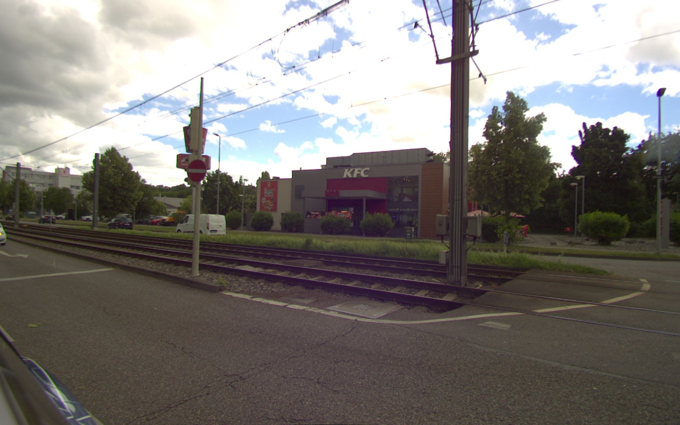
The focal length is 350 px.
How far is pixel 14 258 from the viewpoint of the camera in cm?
1258

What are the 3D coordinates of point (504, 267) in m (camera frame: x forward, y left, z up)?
(10.14, -4.88, -1.58)

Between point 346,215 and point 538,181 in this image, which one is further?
point 346,215

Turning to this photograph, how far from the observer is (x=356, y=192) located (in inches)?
1400

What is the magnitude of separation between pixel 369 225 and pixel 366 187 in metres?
9.87

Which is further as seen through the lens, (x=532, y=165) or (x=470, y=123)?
(x=532, y=165)

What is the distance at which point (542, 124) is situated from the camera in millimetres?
21927

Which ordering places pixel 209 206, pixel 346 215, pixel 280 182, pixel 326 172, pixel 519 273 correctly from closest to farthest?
pixel 519 273 → pixel 346 215 → pixel 326 172 → pixel 280 182 → pixel 209 206

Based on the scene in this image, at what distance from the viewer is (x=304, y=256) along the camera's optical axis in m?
12.2

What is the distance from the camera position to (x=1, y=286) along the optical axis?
721cm

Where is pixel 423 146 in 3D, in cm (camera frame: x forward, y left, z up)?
(3916, -987, 694)

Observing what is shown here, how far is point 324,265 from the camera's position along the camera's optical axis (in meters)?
11.0

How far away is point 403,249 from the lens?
1344 centimetres

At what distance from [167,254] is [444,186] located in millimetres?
29422

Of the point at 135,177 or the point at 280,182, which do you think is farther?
the point at 135,177

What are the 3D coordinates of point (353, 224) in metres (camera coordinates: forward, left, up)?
(40.35, -2.19, -1.46)

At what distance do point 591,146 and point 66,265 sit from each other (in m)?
50.0

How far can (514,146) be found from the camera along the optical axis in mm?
20628

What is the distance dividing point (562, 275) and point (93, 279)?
36.1 feet

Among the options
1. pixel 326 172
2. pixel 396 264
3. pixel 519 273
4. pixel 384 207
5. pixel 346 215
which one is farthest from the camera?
pixel 326 172

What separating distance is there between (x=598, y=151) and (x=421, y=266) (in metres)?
42.3

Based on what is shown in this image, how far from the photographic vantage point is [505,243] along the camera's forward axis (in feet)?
38.9

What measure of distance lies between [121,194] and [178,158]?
11646mm
